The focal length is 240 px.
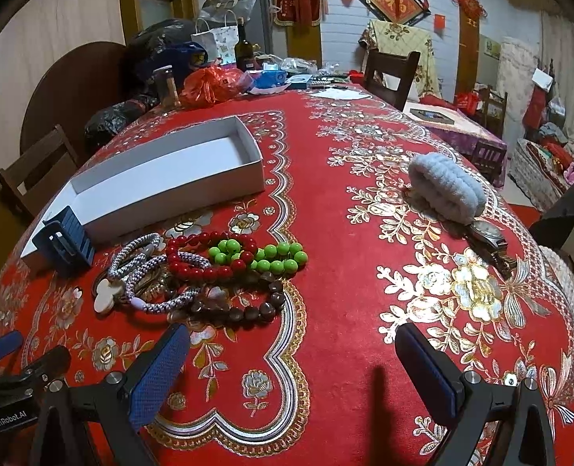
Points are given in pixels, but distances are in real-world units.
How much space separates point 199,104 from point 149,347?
2.379ft

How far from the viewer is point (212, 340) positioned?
0.431 feet

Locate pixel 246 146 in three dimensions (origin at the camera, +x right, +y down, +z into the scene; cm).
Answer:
(-5.7, -12.3, 32.6)

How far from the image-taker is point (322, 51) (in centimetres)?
214.9

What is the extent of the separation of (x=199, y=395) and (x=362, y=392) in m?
0.089

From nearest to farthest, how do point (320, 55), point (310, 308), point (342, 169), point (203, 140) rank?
point (310, 308) → point (342, 169) → point (203, 140) → point (320, 55)

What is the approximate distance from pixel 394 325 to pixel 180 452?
0.144m

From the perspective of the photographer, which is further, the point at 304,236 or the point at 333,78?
the point at 333,78

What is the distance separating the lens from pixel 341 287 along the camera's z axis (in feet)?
0.503

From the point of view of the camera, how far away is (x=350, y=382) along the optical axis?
0.352 feet

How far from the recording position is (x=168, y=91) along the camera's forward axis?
71.4 cm

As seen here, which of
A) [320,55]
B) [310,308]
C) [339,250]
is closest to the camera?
[310,308]

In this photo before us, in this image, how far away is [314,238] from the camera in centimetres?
18.9

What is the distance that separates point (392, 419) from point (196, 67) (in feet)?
3.570

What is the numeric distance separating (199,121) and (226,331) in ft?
1.728

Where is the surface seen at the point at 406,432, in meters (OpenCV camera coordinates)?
(0.061, 0.099, 0.081)

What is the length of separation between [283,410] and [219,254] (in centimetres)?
11.3

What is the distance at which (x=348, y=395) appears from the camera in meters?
0.102

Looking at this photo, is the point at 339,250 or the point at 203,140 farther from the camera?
the point at 203,140

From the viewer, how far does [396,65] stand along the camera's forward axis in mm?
615

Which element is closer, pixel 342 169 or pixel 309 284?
pixel 309 284

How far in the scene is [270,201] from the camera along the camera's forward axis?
0.230m

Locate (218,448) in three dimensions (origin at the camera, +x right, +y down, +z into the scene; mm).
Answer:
(-35, 107, 83)
